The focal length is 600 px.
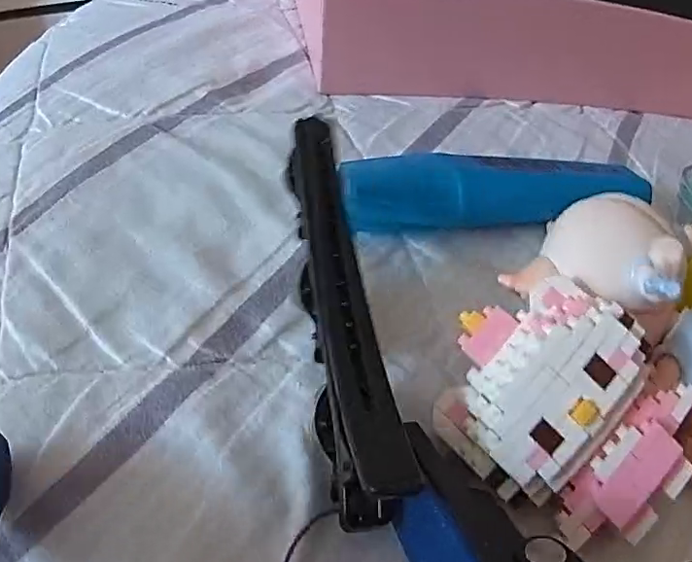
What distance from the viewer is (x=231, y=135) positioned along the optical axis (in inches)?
7.20

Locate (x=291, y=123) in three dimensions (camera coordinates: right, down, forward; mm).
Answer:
(-17, -51, 191)

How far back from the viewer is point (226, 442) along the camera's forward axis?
0.380ft

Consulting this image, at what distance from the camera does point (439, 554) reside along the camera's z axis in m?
0.085

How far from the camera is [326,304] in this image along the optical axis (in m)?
0.121

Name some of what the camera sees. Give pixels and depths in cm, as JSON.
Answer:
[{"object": "blue marker", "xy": [484, 203], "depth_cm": 15.7}, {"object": "round counter", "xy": [105, 315], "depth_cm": 13.2}, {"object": "soft-looking doll", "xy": [630, 257], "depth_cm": 11.9}, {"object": "long black toothed hair clip", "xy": [348, 334], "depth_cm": 11.7}]

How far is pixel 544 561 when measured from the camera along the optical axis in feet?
0.253

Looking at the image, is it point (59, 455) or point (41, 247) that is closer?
point (59, 455)

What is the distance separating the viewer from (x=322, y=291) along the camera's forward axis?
0.404ft

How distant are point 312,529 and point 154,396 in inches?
1.73

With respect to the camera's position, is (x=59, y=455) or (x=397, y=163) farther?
(x=397, y=163)

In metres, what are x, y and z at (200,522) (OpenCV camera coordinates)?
(-0.025, 0.046, 0.104)

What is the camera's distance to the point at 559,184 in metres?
0.165

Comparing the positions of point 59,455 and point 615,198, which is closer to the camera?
point 59,455

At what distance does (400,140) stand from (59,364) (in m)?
0.126

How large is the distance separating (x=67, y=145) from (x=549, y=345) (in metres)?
0.151

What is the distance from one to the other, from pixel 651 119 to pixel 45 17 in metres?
1.033

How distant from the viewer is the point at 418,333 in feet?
0.463
